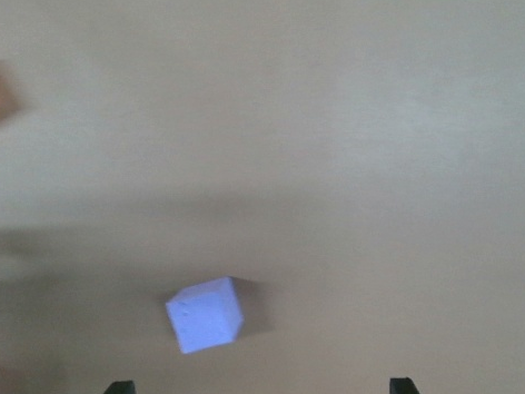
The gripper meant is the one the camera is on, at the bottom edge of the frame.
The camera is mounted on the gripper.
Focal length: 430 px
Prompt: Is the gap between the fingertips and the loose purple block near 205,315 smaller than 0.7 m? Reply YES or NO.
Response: YES

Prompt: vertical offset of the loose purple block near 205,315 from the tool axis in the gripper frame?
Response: down: 0.070 m

